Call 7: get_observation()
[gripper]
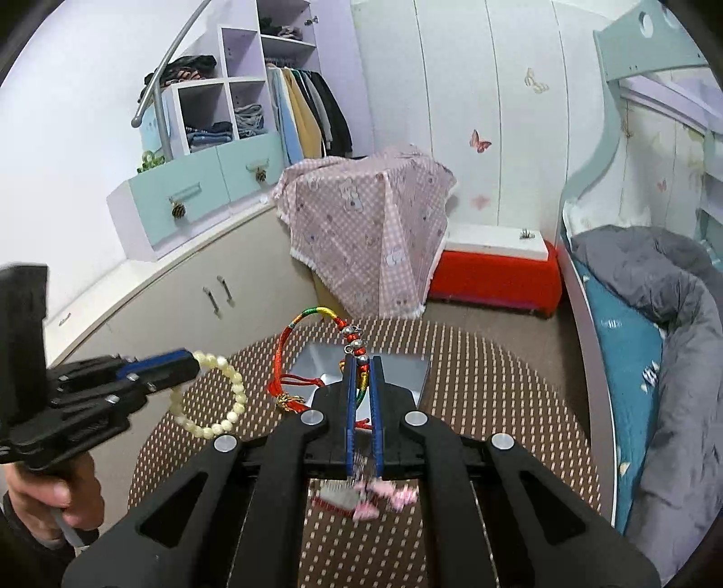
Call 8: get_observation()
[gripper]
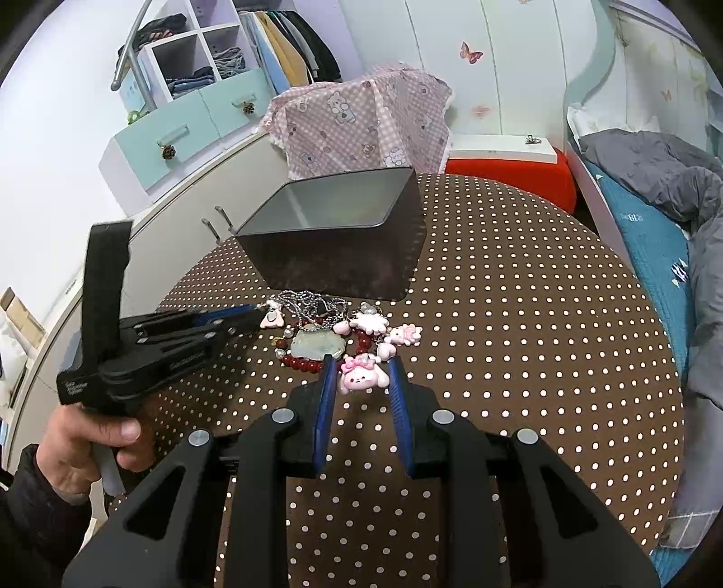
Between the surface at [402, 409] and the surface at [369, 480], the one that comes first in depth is the surface at [402, 409].
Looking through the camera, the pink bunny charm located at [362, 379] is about 12 centimetres away.
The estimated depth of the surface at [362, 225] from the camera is 17 centimetres.
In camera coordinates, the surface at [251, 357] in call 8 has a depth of 22 centimetres.
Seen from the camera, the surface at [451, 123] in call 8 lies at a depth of 131 centimetres.
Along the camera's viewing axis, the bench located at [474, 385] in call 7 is 31 centimetres out.
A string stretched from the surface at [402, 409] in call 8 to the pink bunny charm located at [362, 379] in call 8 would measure 4 centimetres.
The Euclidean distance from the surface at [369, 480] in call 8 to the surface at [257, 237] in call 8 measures 19 centimetres.
